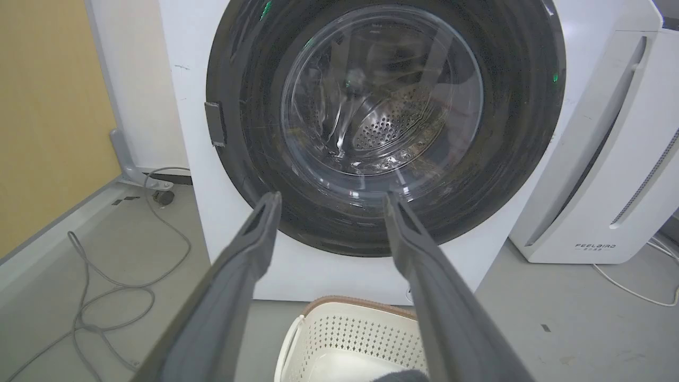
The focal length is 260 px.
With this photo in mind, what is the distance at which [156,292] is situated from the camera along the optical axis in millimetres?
653

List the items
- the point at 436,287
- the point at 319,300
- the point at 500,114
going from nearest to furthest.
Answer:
the point at 436,287, the point at 500,114, the point at 319,300

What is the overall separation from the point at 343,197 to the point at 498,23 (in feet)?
1.105

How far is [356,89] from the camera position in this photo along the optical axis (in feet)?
1.364

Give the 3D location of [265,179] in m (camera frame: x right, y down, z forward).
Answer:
(-0.113, -0.007, 0.417)

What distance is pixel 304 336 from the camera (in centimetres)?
47.9

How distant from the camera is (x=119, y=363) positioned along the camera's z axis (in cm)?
50.5

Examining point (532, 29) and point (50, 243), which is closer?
point (532, 29)

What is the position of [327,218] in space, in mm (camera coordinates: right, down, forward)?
(-15, 61, 458)

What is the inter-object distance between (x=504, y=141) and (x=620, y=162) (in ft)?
1.643

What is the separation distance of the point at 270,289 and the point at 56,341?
47.5 centimetres

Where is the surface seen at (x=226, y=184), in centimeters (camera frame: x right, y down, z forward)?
(-19.1, 0.2, 45.2)

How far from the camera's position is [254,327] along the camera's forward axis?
1.925 feet

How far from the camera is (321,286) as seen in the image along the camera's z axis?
0.592 metres

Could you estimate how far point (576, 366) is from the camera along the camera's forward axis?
552mm

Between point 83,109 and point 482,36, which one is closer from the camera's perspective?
point 482,36

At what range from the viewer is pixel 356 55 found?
1.253 feet

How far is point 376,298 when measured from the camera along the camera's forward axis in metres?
0.619

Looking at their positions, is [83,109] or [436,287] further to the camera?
[83,109]

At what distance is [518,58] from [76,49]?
1113 millimetres

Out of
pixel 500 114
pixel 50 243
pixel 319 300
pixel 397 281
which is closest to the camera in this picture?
pixel 500 114

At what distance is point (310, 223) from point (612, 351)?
0.816m

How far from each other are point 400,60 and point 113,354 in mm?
798
